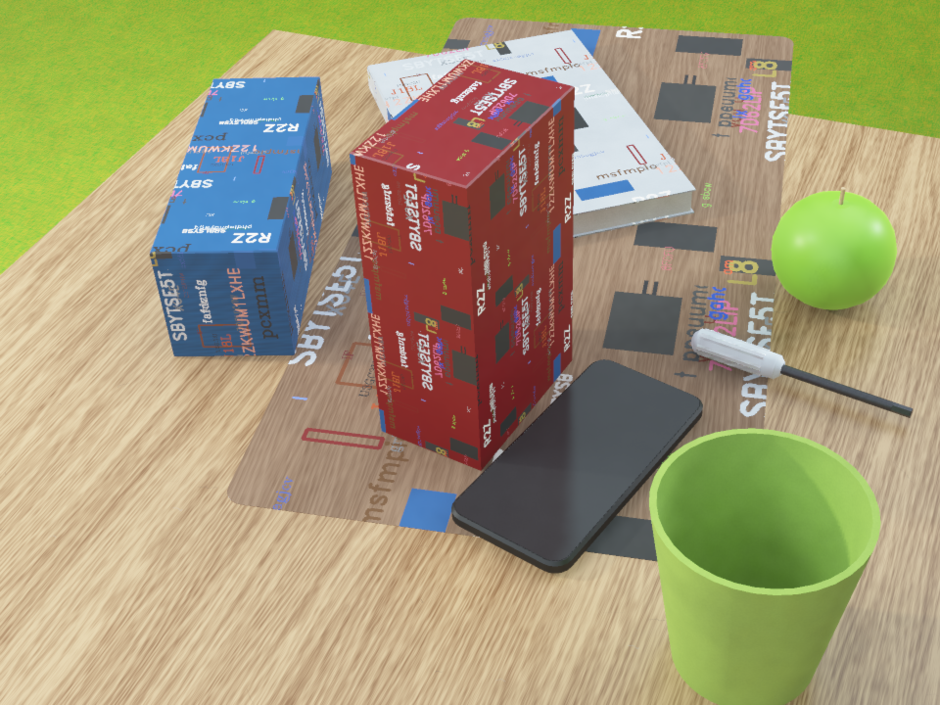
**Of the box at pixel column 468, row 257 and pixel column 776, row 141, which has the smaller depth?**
The box at pixel column 468, row 257

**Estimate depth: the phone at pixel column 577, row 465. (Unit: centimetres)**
68.2 cm

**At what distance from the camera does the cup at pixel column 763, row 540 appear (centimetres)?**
60.2 cm

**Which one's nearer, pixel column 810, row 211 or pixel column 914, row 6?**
Pixel column 810, row 211

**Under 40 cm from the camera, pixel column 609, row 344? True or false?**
False

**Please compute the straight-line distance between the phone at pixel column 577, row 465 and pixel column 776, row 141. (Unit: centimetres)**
35.4 cm

